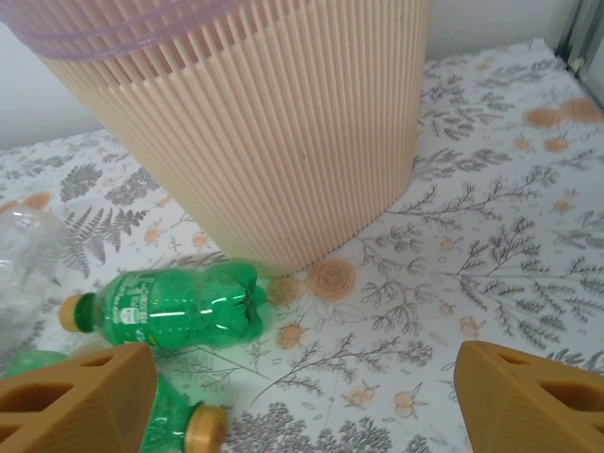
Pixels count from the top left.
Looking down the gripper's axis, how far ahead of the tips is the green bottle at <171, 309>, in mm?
134
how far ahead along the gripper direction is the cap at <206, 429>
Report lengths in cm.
7.9
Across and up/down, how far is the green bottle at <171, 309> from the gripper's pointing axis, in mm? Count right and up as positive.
(-91, -92)
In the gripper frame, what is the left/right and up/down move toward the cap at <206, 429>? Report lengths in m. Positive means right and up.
(-0.060, -0.141)
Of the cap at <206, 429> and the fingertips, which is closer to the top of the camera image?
the fingertips
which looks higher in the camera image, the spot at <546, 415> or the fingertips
the fingertips
